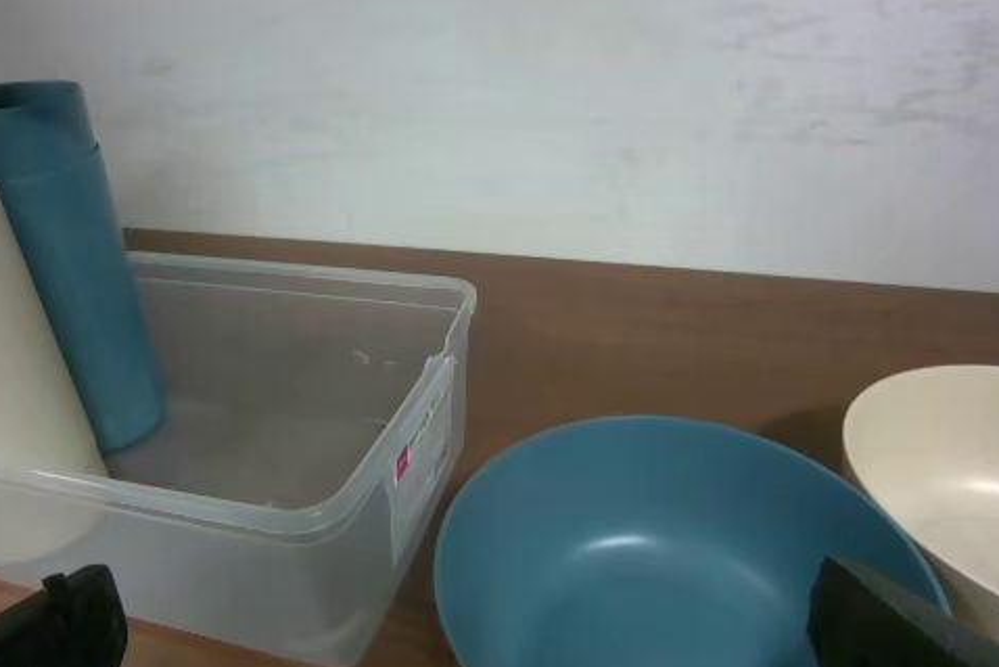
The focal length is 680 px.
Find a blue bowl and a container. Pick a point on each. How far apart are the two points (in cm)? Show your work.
Blue bowl: at (644, 532), depth ≈ 31.0 cm
Container: at (253, 536), depth ≈ 22.5 cm
Difference in the image plane ≈ 15.6 cm
Depth difference = 31.0 - 22.5 = 8.5 cm
Distance = sqrt(difference in the image plane^2 + depth difference^2) = sqrt(15.6^2 + 8.5^2) = 17.8 cm
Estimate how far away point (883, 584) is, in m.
0.083
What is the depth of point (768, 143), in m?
0.526
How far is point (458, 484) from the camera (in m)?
0.370
